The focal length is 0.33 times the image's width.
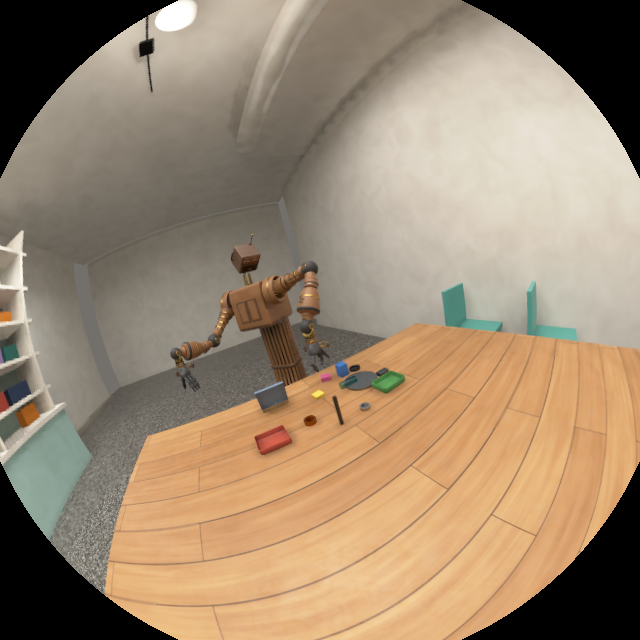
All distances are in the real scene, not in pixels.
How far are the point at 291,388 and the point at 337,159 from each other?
3.716 meters

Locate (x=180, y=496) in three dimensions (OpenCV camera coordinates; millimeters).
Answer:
(-481, 609, 428)

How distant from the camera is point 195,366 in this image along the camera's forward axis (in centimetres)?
497.2

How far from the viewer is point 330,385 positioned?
3.442 feet

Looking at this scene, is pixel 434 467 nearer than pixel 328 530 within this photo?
No

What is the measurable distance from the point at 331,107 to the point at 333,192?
1.669m

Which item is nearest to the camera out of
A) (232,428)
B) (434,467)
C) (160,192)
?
(434,467)

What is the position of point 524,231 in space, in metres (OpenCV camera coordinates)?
(1.857, -0.804, 1.141)

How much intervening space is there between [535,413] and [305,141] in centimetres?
487.9

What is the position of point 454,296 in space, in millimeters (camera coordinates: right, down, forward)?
(1367, -239, 1833)

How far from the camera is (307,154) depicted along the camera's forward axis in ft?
11.818

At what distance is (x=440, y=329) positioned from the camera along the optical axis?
1.320 m

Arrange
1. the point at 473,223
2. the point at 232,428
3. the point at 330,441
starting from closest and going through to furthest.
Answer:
the point at 330,441 → the point at 232,428 → the point at 473,223

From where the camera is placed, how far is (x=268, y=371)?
138.05 inches

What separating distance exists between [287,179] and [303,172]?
921mm

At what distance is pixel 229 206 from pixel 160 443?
6283 millimetres

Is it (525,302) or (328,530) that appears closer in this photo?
(328,530)

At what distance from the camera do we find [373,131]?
6.800 feet

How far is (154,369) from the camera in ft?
16.773

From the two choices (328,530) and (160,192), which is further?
(160,192)

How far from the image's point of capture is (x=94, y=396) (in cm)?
282.1

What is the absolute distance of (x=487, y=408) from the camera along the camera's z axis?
1.702 feet

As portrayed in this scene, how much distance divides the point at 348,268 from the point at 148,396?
5.161 metres
